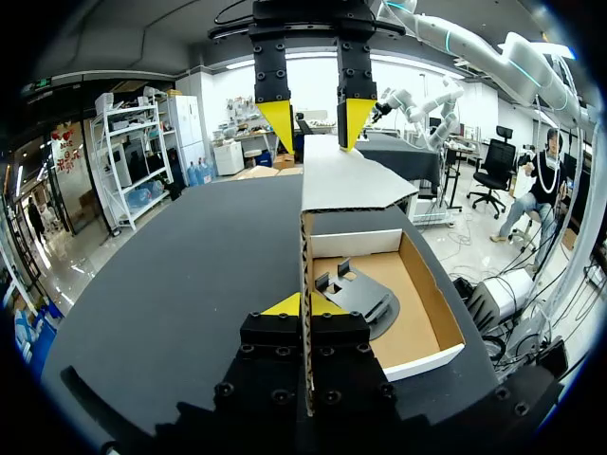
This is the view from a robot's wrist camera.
closest to lens, the surface at 466,198 or the surface at 401,336 = The surface at 401,336
the surface at 437,130-to-surface at 225,165 depth gap = 2.32 m
the surface at 393,322 vs the surface at 178,187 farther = The surface at 178,187
